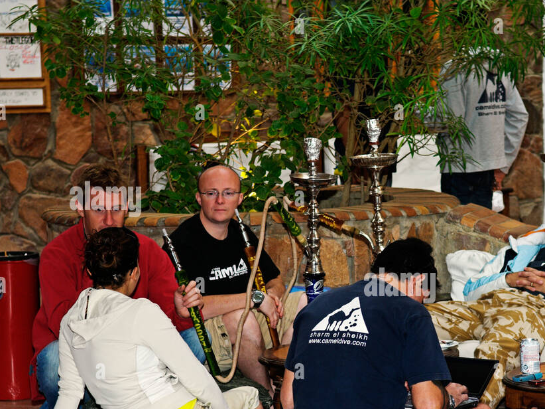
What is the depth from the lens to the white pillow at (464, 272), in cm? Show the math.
Opposite edges: (485, 251), (452, 299)
True size across the line of sight ≈ 34.8 cm
Size in pixels = √((485 − 452)² + (299 − 251)²) = 58 px
Focal length ≈ 1010 px
Distance from the camera = focal length × true size ÷ size in pixels = 1010 × 34.8 ÷ 58 = 606.0 cm
